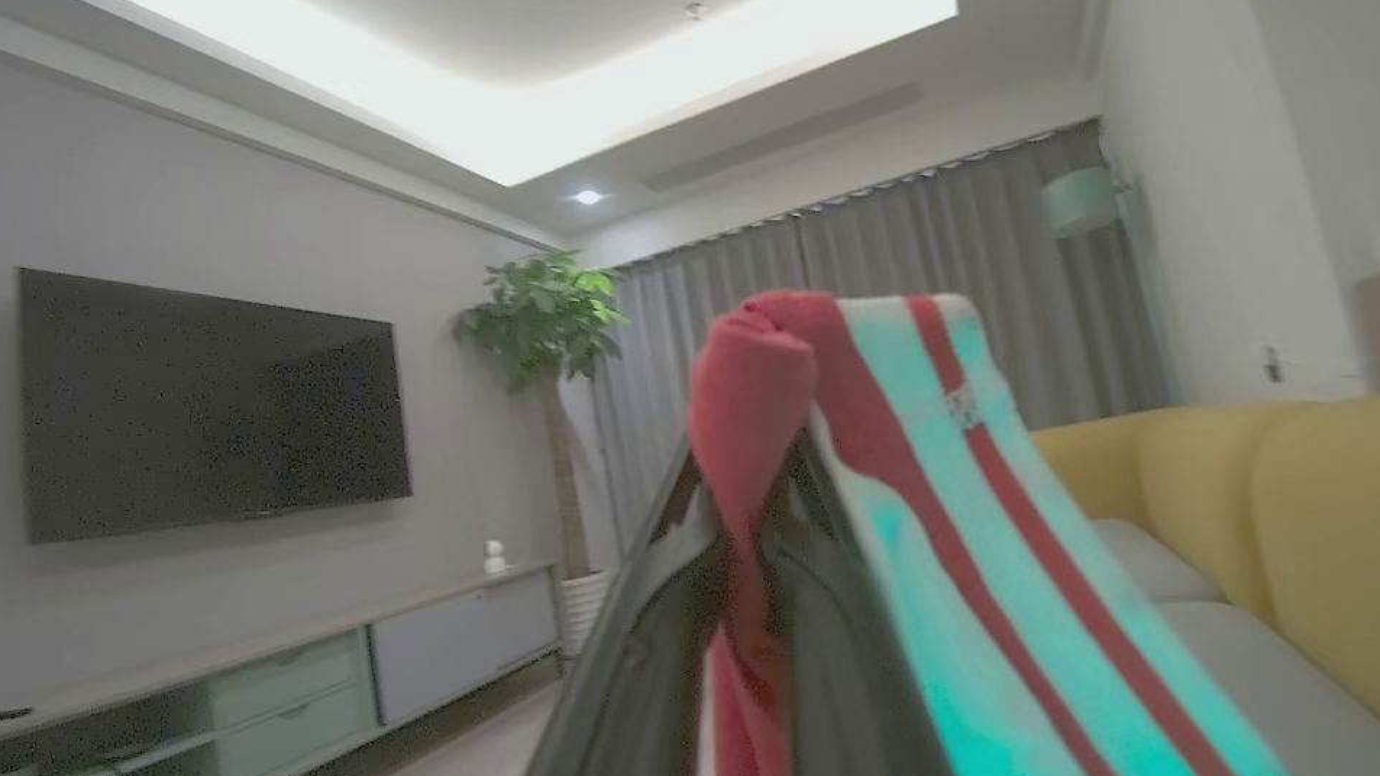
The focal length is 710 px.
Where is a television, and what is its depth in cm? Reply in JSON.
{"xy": [210, 407], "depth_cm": 216.4}
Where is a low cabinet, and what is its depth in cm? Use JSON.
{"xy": [245, 698], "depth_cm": 181.4}
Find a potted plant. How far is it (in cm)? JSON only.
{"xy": [543, 330], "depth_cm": 342.9}
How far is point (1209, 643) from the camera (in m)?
1.041
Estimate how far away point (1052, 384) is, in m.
3.396
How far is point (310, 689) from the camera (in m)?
1.972
